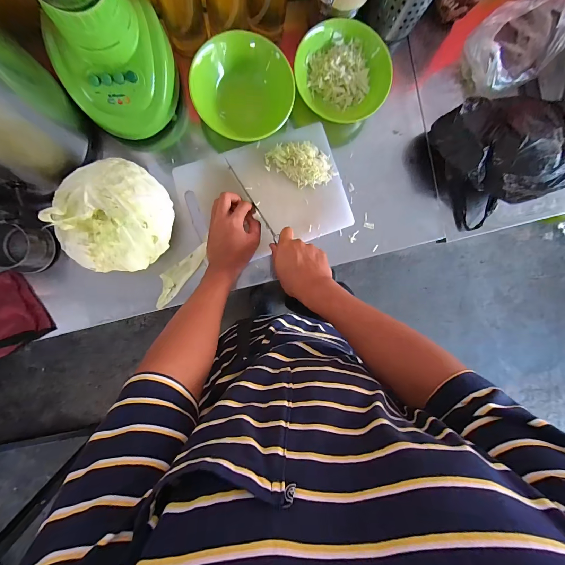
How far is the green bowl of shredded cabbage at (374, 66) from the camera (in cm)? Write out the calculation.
Endpoints: (342, 17), (342, 124)
Real span ≈ 19.3 cm
Apparent span = 124 - 17 = 107 px
Focal length ≈ 280 px
Distance = focal length * real span / apparent span = 280 * 19.3 / 107 = 50.5 cm
